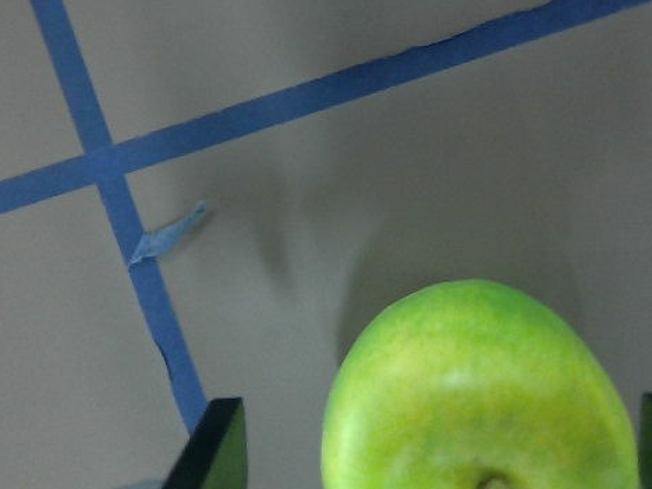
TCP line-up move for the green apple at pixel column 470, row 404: 0.6 centimetres right; 0.7 centimetres up.
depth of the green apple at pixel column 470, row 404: 14.9 centimetres.
